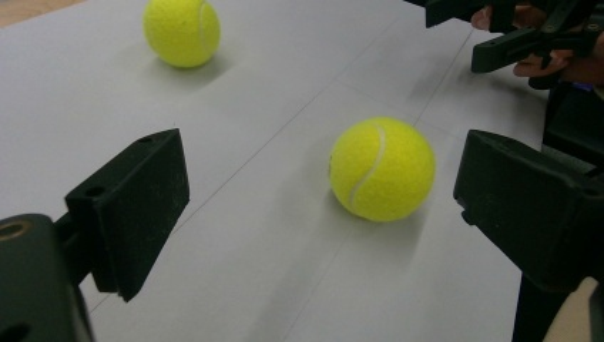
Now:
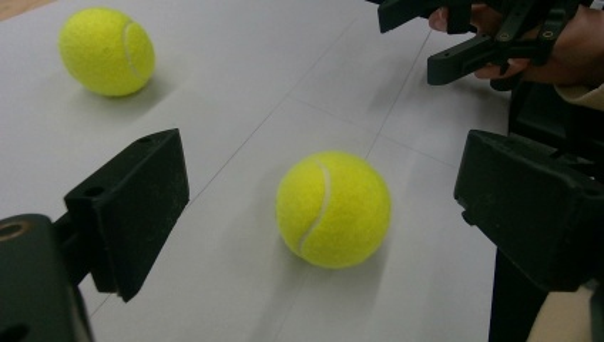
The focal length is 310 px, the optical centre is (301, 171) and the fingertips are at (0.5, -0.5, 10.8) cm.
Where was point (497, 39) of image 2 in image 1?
[542, 30]
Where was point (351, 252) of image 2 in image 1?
[398, 202]
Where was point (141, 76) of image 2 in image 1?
[208, 50]
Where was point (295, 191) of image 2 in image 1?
[353, 145]
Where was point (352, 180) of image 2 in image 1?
[404, 138]
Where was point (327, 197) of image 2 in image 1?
[381, 150]
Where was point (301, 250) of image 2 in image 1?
[352, 198]
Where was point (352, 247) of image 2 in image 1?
[400, 196]
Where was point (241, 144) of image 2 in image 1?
[291, 117]
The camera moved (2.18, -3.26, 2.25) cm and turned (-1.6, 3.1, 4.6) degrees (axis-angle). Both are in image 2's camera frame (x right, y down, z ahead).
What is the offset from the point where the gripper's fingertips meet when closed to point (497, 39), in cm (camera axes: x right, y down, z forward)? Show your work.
In image 1: (542, 30)
Lens distortion: small
Corrected for the turn = (542, 30) rotated by (1.6, -3.1, -4.6) degrees = (507, 7)
Shift in y = 7 - 39 = -32 px
Pixels from centre = 7 - 171 = -164 px
Depth = (focal length * move down - pixels from centre * move ahead) / shift = (310 * (-3.26) - (-164) * 2.25) / (-32) = (-1010.6 - (-369)) / (-32) = -641.6 / (-32) = 20.1 cm
Right of the camera ~ 12.9 cm
Down from the camera ~ -8.6 cm
Offset = (right, down, depth) - fingertips = (12.9, -8.6, 20.1) - (0.5, -0.5, 10.8) = (12.4, -8.1, 9.3) cm
If I closed now, would that point be between the fingertips? no
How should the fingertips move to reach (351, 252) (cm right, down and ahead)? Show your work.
In image 1: (398, 202)
Lens distortion: small
Corrected for the turn = (398, 202) rotated by (1.6, -3.1, -4.6) degrees = (381, 186)
Shift in y = 186 - 252 = -66 px
Pixels from centre = 186 - 171 = 15 px
Depth = (focal length * move down - pixels from centre * move ahead) / shift = (310 * (-3.26) - 15 * 2.25) / (-66) = (-1010.6 - 33.75) / (-66) = -1044.35 / (-66) = 15.8 cm
Right of the camera = (x - centre x) * depth / focal length = (351 - 301) * 15.8 / 310 = 2.5 cm
Down from the camera = (y - centre y) * depth / focal length = (252 - 171) * 15.8 / 310 = 4.1 cm
Offset = (right, down, depth) - fingertips = (2.5, 4.1, 15.8) - (0.5, -0.5, 10.8) = (2.0, 4.6, 5.0) cm
If I closed now, would that point be between the fingertips? no
